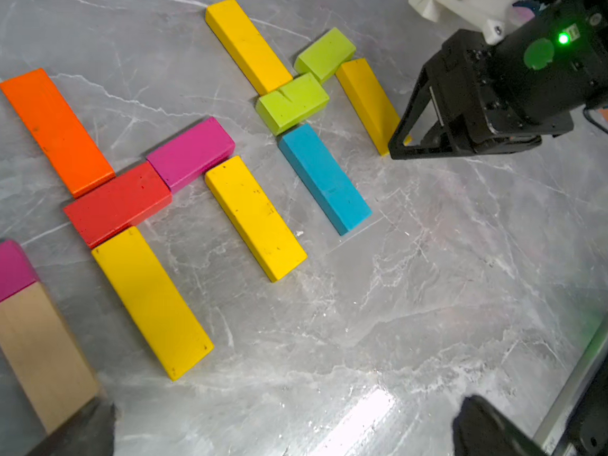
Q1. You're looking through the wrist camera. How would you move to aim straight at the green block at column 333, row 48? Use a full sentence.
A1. Pointing the fingers straight at the green block at column 333, row 48 calls for a shift of 3.8 centimetres to the right and 6.6 centimetres up.

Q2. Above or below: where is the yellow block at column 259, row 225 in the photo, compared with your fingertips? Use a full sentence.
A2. In the photo, the yellow block at column 259, row 225 is above the fingertips.

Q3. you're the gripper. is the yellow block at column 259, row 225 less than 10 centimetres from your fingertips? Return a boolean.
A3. False

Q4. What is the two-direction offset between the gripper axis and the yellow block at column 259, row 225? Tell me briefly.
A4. It's 2.5 centimetres to the left and 3.6 centimetres down.

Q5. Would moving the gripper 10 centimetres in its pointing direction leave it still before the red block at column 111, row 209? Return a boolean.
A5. True

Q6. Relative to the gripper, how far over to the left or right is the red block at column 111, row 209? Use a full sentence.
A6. The left-right offset of the red block at column 111, row 209 with respect to the end effector is 11.8 centimetres to the left.

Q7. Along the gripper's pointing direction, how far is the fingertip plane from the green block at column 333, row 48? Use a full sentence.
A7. Only counting the approach direction, the green block at column 333, row 48 is forward of the fingertip plane by 30.5 centimetres.

